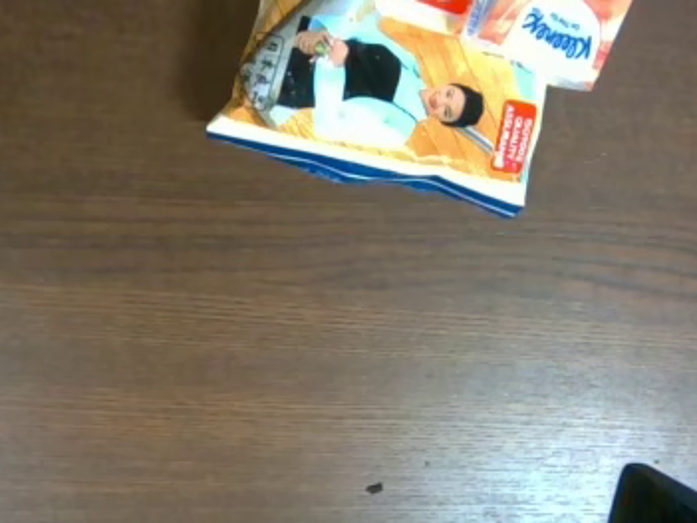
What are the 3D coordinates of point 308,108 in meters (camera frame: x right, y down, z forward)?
(-0.014, -0.054, 0.227)

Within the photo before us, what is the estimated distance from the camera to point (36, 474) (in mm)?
276

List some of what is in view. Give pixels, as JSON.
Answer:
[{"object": "yellow packet", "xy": [388, 106]}]

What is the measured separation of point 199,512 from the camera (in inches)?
11.63

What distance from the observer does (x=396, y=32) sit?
0.229 metres

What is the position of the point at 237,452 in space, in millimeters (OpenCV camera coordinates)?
(-52, 88, 294)

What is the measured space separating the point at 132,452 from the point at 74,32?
0.590 feet

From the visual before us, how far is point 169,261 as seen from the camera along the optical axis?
10.64 inches

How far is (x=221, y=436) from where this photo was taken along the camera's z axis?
290mm

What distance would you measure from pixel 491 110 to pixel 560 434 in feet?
0.567

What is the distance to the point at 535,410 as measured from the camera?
1.054 feet

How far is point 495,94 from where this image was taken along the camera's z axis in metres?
0.243

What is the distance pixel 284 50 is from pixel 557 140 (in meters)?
0.137

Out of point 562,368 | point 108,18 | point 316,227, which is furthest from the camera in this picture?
point 562,368

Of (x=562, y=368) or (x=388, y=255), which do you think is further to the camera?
(x=562, y=368)

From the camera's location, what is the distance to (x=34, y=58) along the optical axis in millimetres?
244

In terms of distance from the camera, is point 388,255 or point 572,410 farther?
point 572,410

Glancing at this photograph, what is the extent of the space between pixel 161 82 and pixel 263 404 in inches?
5.76
